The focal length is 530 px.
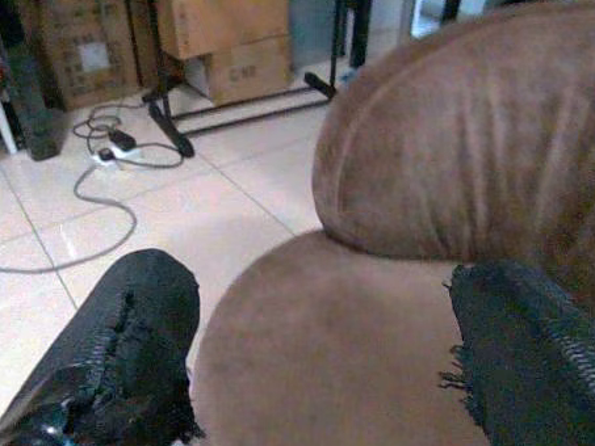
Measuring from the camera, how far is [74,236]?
1374mm

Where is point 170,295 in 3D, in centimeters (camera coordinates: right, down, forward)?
(-2.1, 1.2, 8.8)

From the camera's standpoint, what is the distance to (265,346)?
1.971 ft

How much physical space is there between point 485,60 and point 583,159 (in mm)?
167

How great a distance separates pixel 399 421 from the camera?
514 mm

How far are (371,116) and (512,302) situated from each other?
62.3 centimetres

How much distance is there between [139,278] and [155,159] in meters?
1.667

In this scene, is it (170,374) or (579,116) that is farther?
(579,116)

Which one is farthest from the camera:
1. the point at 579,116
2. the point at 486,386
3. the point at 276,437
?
the point at 579,116

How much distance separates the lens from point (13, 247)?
4.392ft

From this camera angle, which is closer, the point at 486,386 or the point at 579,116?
the point at 486,386

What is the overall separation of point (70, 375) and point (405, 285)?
0.658 m

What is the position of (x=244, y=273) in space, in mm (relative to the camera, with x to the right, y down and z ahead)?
(-74, 72, 750)

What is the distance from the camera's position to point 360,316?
63.1cm

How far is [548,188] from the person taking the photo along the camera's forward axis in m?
0.668

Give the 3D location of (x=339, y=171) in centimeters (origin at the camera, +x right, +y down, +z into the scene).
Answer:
(5.6, -6.8, 71.0)

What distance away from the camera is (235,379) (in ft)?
1.885

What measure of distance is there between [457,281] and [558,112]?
62.8cm

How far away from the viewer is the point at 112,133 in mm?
1673

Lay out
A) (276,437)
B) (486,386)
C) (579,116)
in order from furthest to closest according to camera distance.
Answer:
(579,116) > (276,437) > (486,386)

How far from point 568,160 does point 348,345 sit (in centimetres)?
34.9

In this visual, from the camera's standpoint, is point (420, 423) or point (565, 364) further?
point (420, 423)

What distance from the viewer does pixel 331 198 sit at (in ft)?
2.417
